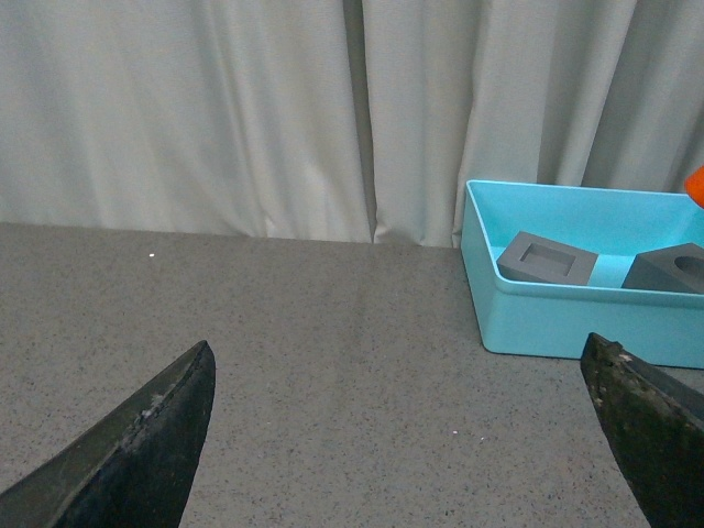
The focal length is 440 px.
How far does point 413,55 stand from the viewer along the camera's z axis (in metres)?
0.509

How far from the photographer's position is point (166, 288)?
0.557 metres

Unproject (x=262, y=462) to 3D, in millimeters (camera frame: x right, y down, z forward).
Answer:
(-74, 159, 363)

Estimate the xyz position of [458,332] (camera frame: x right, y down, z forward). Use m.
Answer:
(0.123, 0.071, 0.504)

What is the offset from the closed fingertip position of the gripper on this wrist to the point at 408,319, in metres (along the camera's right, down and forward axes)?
(0.058, 0.039, 0.418)

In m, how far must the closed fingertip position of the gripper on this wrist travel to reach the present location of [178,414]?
0.048

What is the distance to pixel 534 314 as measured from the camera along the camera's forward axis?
431mm

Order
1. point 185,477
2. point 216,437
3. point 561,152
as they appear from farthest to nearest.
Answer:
point 561,152, point 216,437, point 185,477

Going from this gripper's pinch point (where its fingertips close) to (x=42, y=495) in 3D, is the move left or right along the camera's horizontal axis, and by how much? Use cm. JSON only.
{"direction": "left", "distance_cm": 5.2}

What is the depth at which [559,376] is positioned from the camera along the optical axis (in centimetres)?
45.1

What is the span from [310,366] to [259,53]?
38.0cm

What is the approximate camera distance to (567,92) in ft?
1.809

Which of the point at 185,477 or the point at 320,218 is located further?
the point at 320,218

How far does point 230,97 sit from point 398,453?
0.473 meters

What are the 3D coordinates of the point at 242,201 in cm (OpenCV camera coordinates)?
(-16.1, -10.2, 65.0)

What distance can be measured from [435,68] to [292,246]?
0.308 meters

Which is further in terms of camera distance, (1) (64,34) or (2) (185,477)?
(1) (64,34)

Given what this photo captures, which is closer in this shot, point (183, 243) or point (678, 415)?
point (678, 415)

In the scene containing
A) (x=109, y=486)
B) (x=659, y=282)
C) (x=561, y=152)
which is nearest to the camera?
(x=109, y=486)

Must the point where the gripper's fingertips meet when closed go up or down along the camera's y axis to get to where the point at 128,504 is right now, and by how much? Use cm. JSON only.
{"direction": "down", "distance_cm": 1.8}

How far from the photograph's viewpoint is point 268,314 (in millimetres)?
523

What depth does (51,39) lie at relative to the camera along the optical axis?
54.2 centimetres

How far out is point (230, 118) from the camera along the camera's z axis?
58.6 centimetres

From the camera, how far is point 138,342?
1.562ft

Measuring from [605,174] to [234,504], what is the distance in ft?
2.041

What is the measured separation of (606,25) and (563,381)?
1.301 feet

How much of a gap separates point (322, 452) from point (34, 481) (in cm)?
33.6
